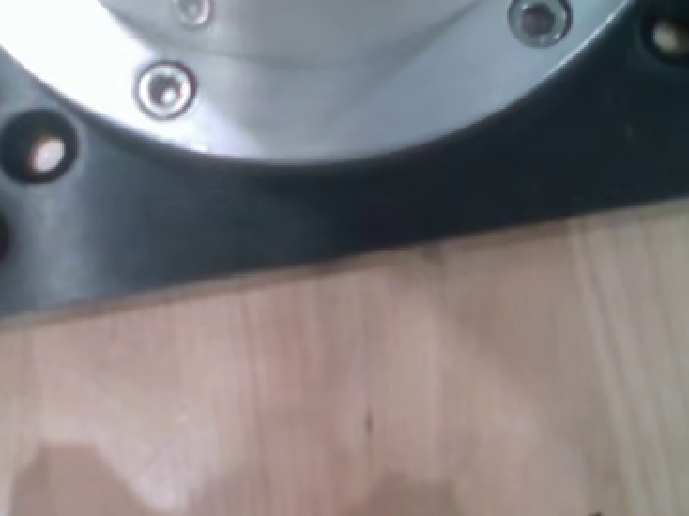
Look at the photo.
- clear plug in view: No
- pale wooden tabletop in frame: Yes
